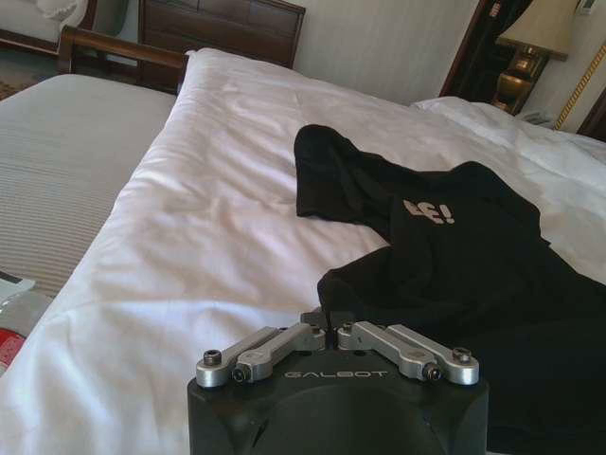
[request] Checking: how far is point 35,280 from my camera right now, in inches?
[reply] around 20.4 inches
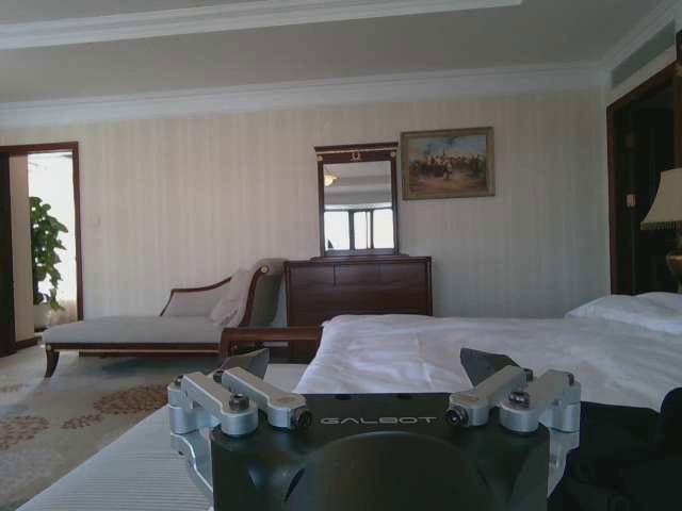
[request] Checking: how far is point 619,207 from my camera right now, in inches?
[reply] around 132.6 inches
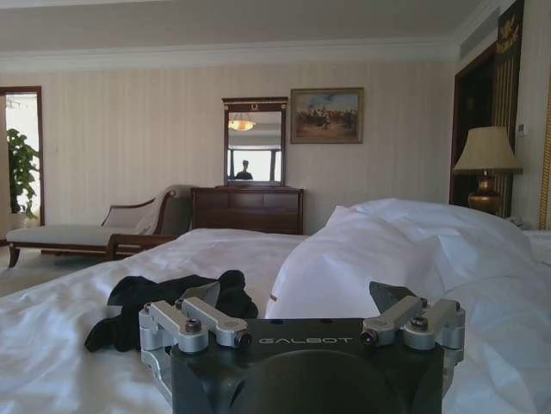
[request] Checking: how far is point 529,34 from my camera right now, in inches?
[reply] around 89.4 inches
